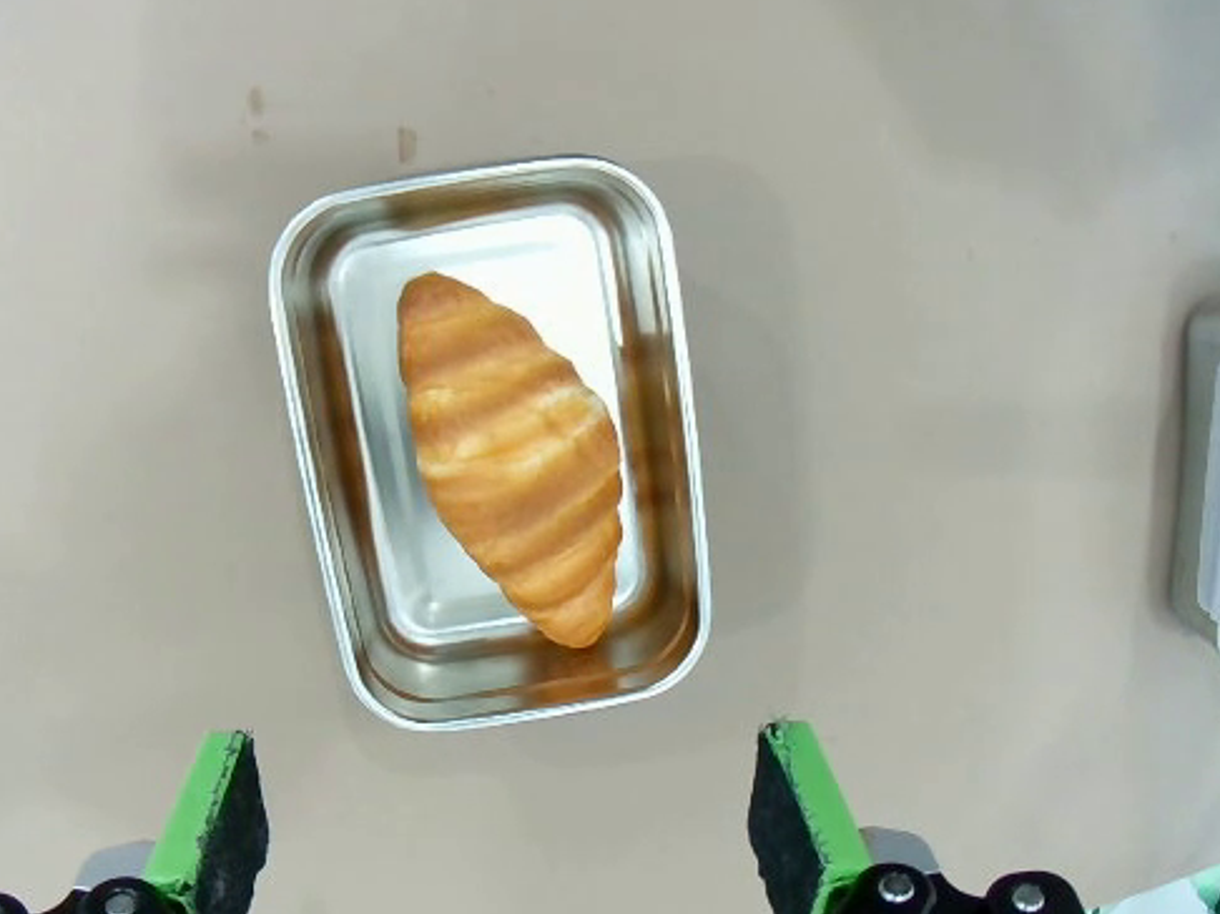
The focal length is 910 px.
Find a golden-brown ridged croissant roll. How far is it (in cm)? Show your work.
Position in the image: (513, 455)
Opposite edges: (486, 295), (556, 645)
Apparent size = √((556 - 486)² + (645 - 295)²) = 357 px
Actual size ≈ 12.8 cm
Depth = focal length · actual size / apparent size = 910 · 12.8 / 357 = 32.6 cm
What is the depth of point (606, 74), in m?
0.306
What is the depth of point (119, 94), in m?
0.305
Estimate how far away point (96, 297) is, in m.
0.325
